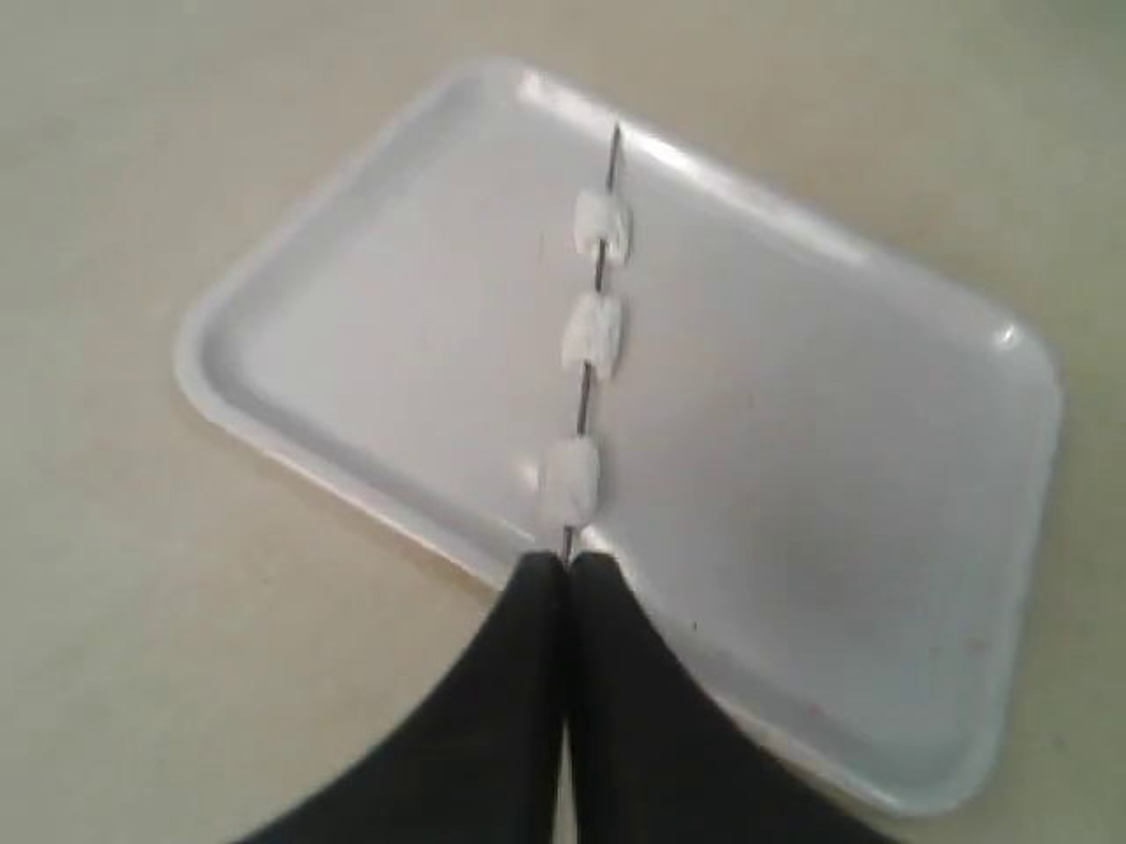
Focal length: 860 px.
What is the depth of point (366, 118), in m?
0.326
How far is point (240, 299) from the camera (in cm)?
26.4
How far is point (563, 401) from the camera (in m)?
0.276
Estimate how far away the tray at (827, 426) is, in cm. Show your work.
True size ≈ 26.0 cm
Edges: (316, 195), (1022, 608)
Size in pixels = √((1022 − 316)² + (608 − 195)²) = 818 px
Distance = focal length × true size / size in pixels = 860 × 26.0 / 818 = 27.3 cm
